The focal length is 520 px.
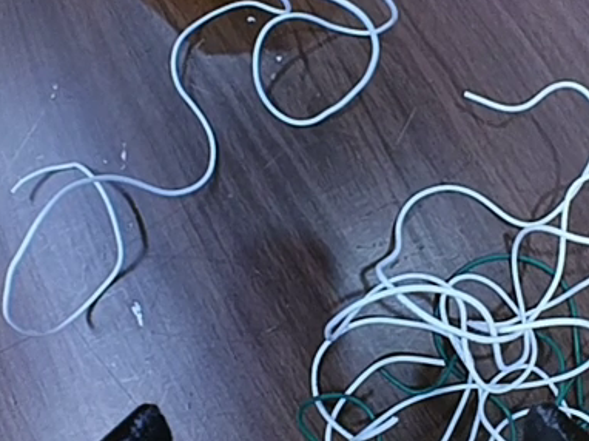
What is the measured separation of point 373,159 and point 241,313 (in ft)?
0.244

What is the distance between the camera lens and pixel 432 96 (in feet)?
0.629

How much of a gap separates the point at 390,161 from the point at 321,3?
0.072 m

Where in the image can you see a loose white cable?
(210, 145)

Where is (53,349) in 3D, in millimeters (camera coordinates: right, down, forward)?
(-96, 53, 191)

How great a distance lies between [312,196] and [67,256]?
10.0 cm

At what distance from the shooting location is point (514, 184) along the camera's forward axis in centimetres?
18.5

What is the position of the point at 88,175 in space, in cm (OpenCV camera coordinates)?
(-8.2, -1.6, 19.6)

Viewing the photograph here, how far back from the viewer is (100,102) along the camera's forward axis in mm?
203

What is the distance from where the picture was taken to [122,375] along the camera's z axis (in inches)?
7.40

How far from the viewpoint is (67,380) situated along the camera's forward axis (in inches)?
7.46

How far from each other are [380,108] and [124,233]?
109mm

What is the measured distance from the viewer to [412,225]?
0.611 ft

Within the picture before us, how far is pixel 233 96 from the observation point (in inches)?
7.80

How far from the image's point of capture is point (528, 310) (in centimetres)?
17.7
